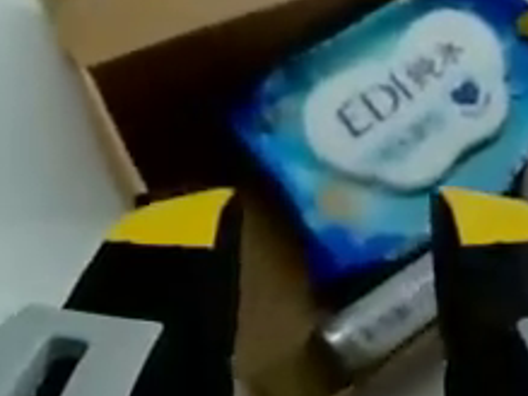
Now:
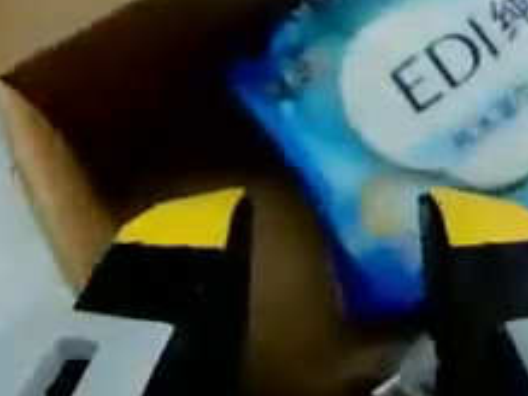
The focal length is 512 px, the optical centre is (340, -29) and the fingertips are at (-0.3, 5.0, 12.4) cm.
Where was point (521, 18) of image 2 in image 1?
[429, 73]
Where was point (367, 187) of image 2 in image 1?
[321, 187]
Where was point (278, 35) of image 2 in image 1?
[260, 88]
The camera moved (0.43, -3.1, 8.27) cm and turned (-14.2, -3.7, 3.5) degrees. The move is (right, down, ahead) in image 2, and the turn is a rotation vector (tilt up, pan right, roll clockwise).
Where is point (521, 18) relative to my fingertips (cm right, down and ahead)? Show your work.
Same point in image 1: (429, 73)
Lens distortion: small
With the camera's turn undone = (429, 73) rotated by (14.2, 3.7, -3.5) degrees = (464, -61)
Disparity in y = -61 - 18 = -79 px
Pixels from centre = -61 - (-29) = -32 px
Depth = (focal length × move down - pixels from centre × move ahead) / disparity = (512 × (-3.1) - (-32) × 8.27) / (-79) = (-1587.2 - (-264.64)) / (-79) = -1322.56 / (-79) = 16.7 cm
Right of the camera ≈ 6.2 cm
Down from the camera ≈ 1.6 cm
From the fingertips = (right, down, depth) - fingertips = (6.2, 1.6, 16.7) - (-0.3, 5.0, 12.4) = (6.5, -3.4, 4.3) cm
Would closing now pinch that exact spot? no
